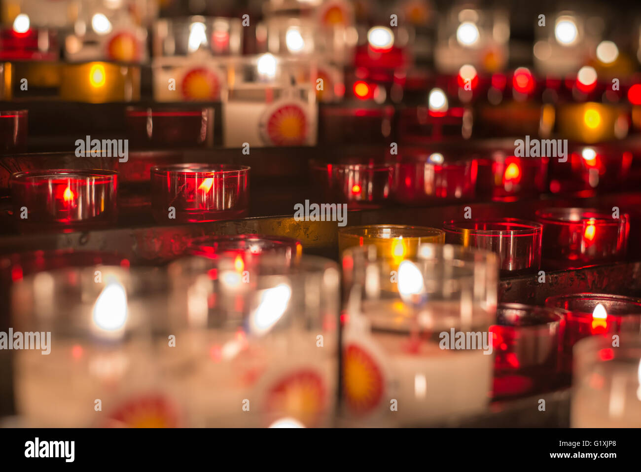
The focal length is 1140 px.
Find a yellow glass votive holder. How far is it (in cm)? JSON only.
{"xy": [390, 238], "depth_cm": 55.5}
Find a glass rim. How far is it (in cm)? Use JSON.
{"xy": [259, 264], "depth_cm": 45.7}
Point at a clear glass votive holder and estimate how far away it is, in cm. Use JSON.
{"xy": [417, 335], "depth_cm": 45.6}
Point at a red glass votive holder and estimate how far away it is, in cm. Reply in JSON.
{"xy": [246, 247], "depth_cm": 51.5}
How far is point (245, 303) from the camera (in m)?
0.432
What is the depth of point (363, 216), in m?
0.674
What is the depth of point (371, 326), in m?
0.455
